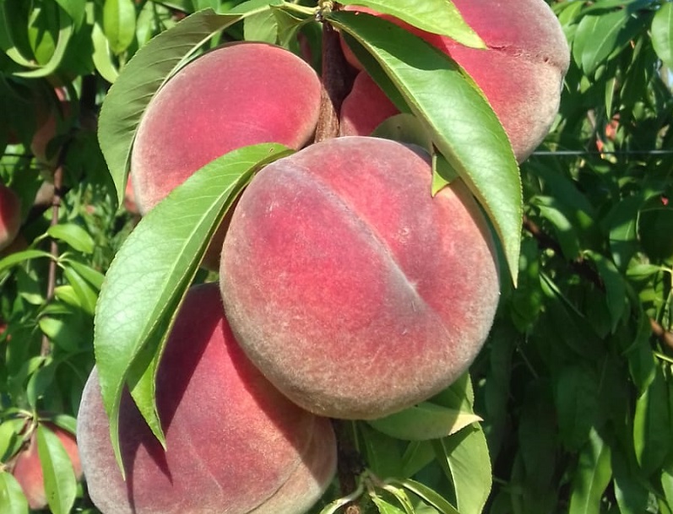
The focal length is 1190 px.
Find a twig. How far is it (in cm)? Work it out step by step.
Location: (332, 84)
Endpoints: (328, 138), (335, 29)
Size in pixels = sqrt((335 - 328)^2 + (138 - 29)^2) = 109 px
Actual size: about 3.5 cm
Depth = focal length * actual size / size in pixels = 1190 * 3.5 / 109 = 38.2 cm
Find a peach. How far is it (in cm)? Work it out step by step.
Location: (359, 276)
Endpoints: (275, 162), (440, 390)
Size in pixels = sqrt((440 - 275)^2 + (390 - 162)^2) = 281 px
Actual size: about 7.8 cm
Depth = focal length * actual size / size in pixels = 1190 * 7.8 / 281 = 33.0 cm
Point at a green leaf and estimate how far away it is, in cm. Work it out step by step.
Location: (162, 278)
Endpoints: (116, 457), (233, 151)
Size in pixels = sqrt((233 - 116)^2 + (457 - 151)^2) = 328 px
Actual size: about 9.1 cm
Depth = focal length * actual size / size in pixels = 1190 * 9.1 / 328 = 33.0 cm
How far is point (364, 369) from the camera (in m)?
0.322
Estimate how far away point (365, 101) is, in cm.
37.6
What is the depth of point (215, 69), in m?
0.371
